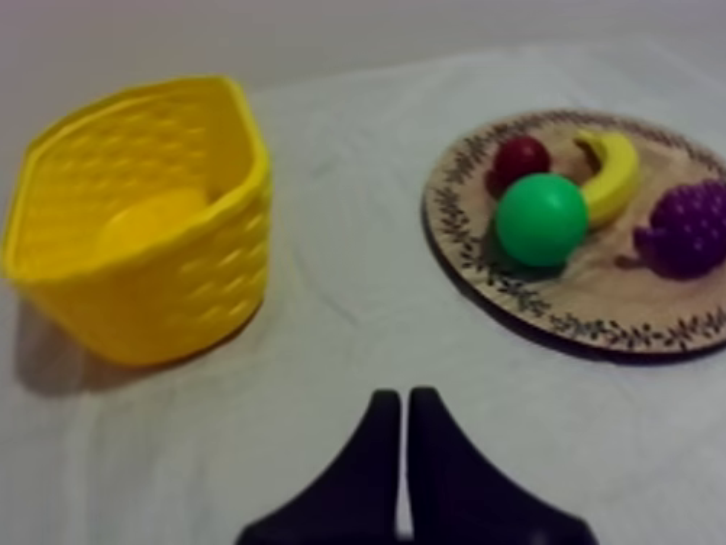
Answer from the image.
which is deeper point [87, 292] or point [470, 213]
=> point [470, 213]
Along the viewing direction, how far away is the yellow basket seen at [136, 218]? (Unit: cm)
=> 49.2 cm
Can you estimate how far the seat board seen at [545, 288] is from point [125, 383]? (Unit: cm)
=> I don't see the seat board anywhere in the frame.
